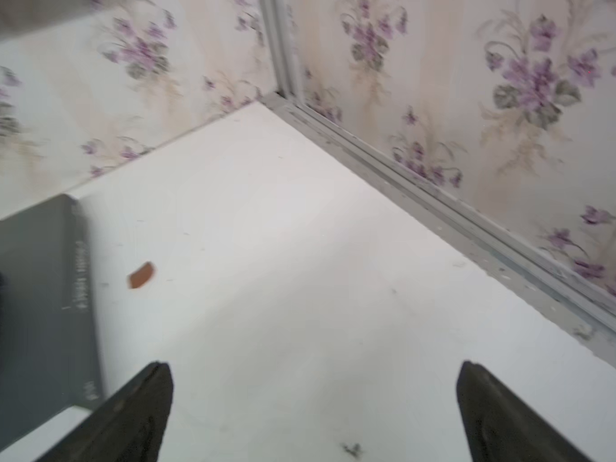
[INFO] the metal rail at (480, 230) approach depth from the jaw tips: 0.227 m.
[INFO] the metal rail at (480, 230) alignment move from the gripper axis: Right by 0.191 m and down by 0.080 m.
